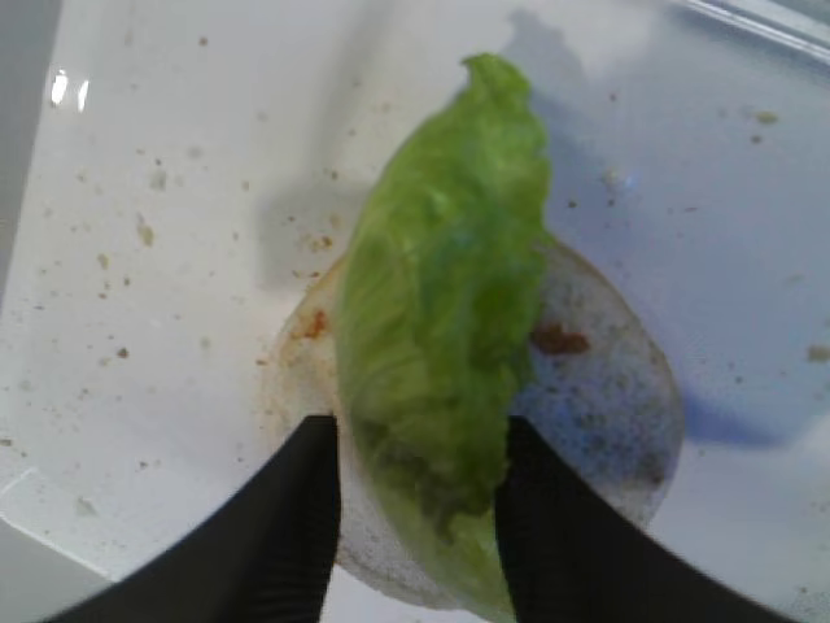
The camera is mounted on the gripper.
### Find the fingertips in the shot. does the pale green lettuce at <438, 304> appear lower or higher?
higher

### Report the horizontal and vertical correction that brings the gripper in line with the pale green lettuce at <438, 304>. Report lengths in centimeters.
0.3 cm to the right and 3.6 cm up

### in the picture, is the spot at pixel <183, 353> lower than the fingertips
no

